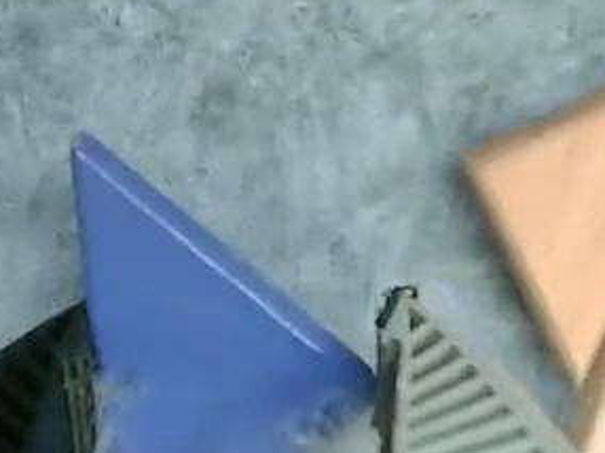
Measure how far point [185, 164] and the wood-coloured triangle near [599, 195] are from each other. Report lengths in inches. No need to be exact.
Roughly 2 in

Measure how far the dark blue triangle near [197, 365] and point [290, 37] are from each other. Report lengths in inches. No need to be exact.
Roughly 2 in

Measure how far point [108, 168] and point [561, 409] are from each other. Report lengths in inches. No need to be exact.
Roughly 3 in

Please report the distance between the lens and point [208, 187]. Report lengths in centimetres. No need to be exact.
Roughly 13 cm

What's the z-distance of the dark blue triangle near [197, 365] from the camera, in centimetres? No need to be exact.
Roughly 12 cm

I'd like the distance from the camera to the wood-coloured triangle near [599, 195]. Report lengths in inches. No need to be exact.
Roughly 5 in

